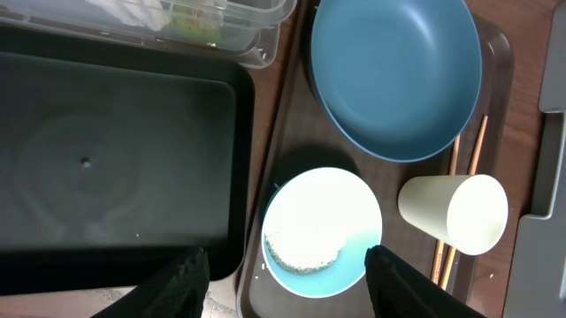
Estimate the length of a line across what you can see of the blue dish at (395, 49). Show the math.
Physical size ≈ 18.5 cm
Edge pixels: (314, 80), (480, 80)
Size in the image = 480 - 314 = 166 px
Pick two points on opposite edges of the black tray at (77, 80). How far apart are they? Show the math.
Physical size ≈ 19.1 cm
Edge pixels: (127, 47), (127, 285)
Size in the image = 285 - 47 = 238 px
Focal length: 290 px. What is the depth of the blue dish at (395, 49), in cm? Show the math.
Distance = focal length * physical size / size in the image = 290 * 18.5 / 166 = 32.3 cm
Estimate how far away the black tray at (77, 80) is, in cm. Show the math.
Distance = focal length * physical size / size in the image = 290 * 19.1 / 238 = 23.3 cm
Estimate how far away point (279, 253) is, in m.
0.28
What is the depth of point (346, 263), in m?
0.29
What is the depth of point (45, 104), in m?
0.23
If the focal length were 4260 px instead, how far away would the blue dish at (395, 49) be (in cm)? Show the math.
Distance = focal length * physical size / size in the image = 4260 * 18.5 / 166 = 474.8 cm
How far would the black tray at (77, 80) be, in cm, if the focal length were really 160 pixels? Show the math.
Distance = focal length * physical size / size in the image = 160 * 19.1 / 238 = 12.8 cm
